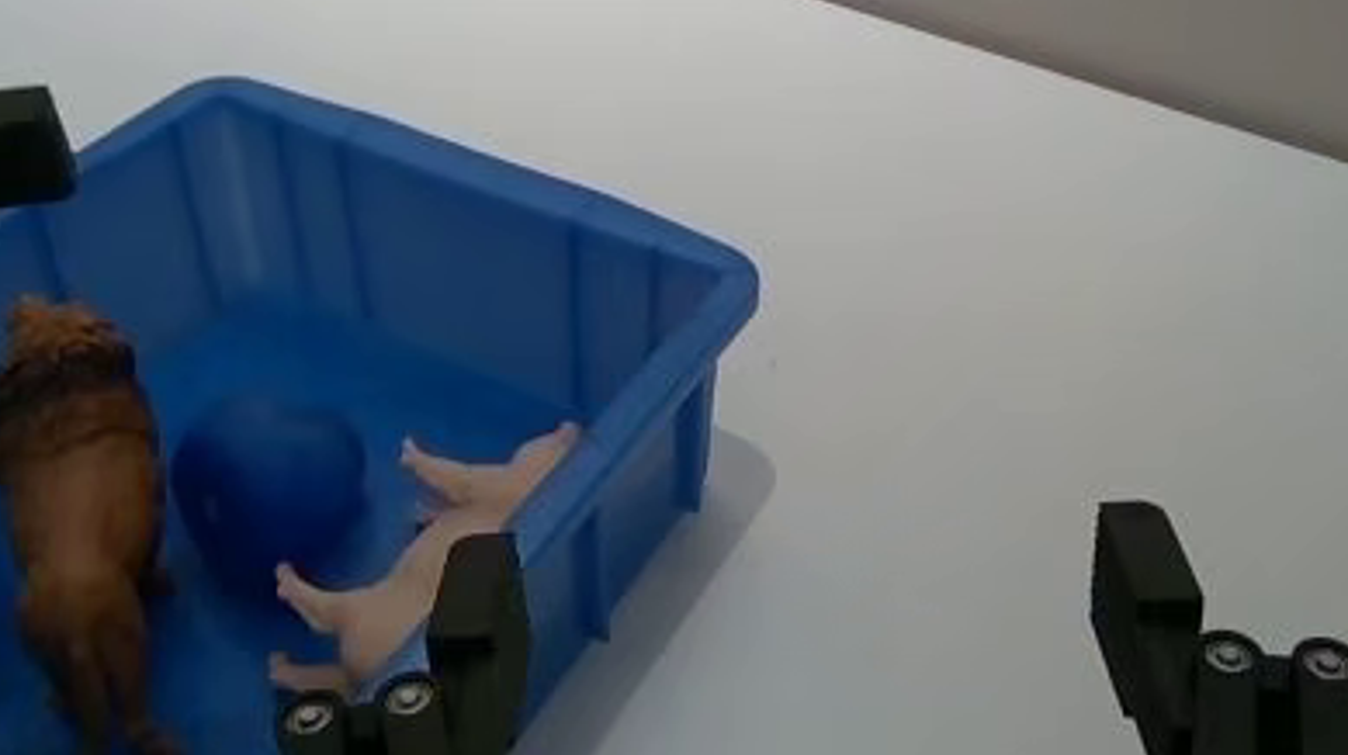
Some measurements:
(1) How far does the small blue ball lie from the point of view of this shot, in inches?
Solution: About 12.7 inches.
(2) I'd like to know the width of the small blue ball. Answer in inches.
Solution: About 1.8 inches.
